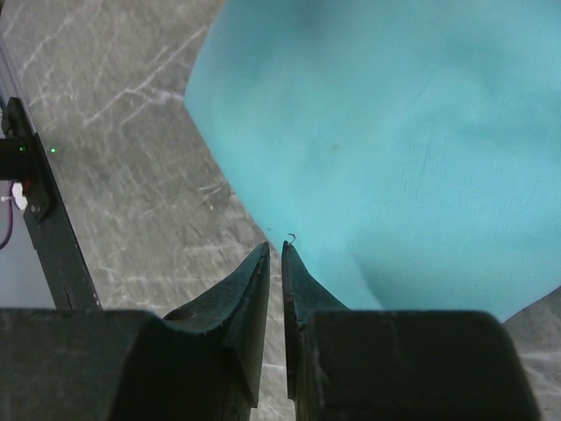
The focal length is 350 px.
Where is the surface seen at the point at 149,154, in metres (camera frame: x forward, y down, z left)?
(0.353, -0.055, 0.141)

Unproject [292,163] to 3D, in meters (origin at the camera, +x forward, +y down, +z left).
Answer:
(0.215, -0.028, -0.003)

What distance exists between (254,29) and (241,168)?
0.296ft

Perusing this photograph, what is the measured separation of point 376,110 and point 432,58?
0.035 meters

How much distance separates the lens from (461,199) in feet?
0.522

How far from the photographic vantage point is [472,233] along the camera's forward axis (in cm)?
15.7

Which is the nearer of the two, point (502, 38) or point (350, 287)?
point (502, 38)

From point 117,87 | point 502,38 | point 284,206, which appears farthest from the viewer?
point 117,87

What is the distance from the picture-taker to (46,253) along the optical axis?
520 millimetres

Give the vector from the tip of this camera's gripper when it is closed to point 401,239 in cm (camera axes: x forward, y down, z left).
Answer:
(2.7, -0.2, -6.4)

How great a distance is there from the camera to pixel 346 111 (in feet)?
0.628

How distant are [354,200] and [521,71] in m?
0.094

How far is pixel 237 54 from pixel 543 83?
17.2 centimetres

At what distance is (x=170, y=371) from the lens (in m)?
0.047

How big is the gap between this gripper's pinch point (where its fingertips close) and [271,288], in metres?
0.132

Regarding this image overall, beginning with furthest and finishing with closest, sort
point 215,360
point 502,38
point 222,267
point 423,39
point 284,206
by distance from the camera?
point 222,267
point 284,206
point 423,39
point 502,38
point 215,360

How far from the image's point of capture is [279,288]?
0.882ft

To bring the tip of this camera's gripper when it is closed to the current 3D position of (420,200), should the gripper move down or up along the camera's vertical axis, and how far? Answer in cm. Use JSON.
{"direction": "up", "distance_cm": 2.3}

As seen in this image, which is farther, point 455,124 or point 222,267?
point 222,267

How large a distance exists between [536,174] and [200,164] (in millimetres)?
248

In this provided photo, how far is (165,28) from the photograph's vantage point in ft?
1.055

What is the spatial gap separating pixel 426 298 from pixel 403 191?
0.179 ft

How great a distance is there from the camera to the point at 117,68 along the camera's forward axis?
0.374 metres

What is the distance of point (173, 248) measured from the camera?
1.127 ft

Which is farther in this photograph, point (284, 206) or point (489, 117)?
point (284, 206)

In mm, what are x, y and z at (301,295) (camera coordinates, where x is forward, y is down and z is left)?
(90, 23, -4)

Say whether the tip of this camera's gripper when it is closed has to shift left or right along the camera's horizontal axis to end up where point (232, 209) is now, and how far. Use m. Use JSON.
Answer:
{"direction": "left", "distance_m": 0.041}
